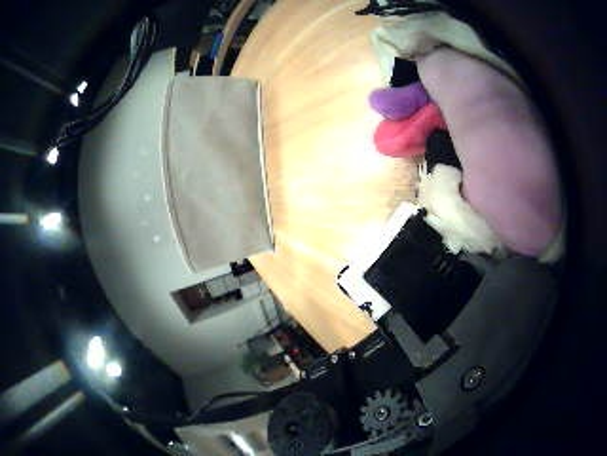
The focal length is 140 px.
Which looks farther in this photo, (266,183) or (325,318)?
(266,183)

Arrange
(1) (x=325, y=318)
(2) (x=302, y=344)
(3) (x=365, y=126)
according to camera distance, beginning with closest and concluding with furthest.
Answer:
(3) (x=365, y=126)
(1) (x=325, y=318)
(2) (x=302, y=344)

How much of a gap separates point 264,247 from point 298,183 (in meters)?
0.155

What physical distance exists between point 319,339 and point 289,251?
188 millimetres

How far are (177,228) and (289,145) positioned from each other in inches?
7.68

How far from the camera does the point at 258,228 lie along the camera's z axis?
0.252 metres

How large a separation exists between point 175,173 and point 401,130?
241mm

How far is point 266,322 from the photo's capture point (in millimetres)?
3346

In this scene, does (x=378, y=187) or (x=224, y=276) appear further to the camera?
(x=224, y=276)

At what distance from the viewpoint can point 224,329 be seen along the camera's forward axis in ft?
8.750

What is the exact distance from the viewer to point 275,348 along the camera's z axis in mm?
2000

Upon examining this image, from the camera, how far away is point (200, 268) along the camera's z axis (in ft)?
0.662

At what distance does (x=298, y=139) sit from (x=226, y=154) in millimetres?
119

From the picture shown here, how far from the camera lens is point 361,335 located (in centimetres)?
13.6

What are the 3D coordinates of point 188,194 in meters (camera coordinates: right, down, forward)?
(-0.162, -0.043, 0.169)

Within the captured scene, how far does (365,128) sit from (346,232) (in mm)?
86

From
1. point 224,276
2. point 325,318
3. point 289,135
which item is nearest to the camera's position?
point 289,135

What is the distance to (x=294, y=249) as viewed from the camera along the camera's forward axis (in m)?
0.215

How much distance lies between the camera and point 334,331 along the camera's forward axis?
0.181 meters

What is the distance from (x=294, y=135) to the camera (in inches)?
5.80

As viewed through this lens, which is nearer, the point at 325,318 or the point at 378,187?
the point at 378,187

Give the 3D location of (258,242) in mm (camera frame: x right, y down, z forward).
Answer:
(-80, 33, 258)

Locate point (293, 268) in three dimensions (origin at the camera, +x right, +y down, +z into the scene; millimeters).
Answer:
(-15, 75, 238)
